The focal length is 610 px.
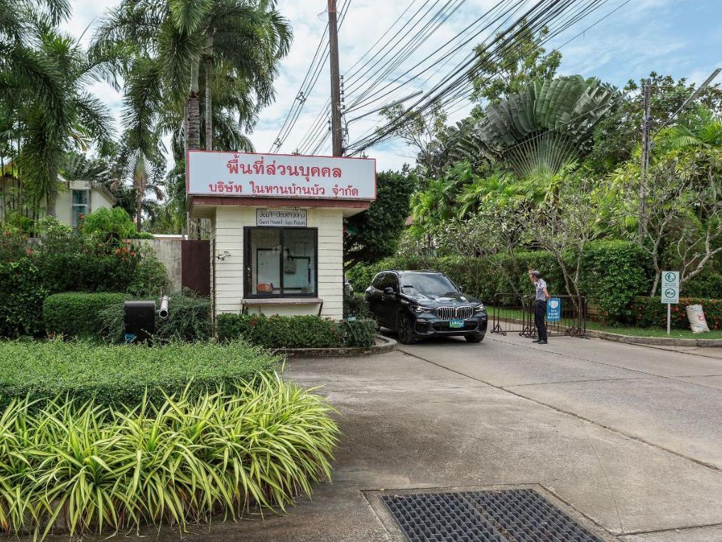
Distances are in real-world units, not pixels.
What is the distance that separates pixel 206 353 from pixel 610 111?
26461 mm

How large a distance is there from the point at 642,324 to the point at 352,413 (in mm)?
12047

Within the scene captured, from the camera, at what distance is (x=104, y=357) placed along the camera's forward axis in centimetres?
576

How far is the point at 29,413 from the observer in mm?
4480

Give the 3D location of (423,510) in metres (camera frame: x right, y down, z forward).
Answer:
(0.43, 1.66, 4.28)

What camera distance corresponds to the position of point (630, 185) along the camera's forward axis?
1632cm

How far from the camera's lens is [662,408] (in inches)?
298

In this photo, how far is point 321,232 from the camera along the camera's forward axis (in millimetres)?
12736

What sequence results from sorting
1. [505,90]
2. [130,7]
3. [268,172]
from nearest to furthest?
1. [268,172]
2. [130,7]
3. [505,90]

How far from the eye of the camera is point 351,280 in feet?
97.2

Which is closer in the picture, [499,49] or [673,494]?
[673,494]

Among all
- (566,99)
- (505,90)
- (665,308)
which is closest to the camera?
(665,308)

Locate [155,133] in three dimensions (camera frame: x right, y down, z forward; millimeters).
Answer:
(-7627, -5070, 22419)

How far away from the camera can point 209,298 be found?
13.2 meters

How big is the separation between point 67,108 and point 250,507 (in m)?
13.1

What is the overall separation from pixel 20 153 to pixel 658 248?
17.6 meters

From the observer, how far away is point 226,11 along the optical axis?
1912cm

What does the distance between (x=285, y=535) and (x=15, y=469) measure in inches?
70.8

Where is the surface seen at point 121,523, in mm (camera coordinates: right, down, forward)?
(-1520, 1600, 3834)

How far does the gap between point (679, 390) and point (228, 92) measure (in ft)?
70.6

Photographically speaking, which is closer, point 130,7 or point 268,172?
point 268,172

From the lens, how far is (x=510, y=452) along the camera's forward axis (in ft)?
18.6

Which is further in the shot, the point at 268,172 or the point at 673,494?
the point at 268,172
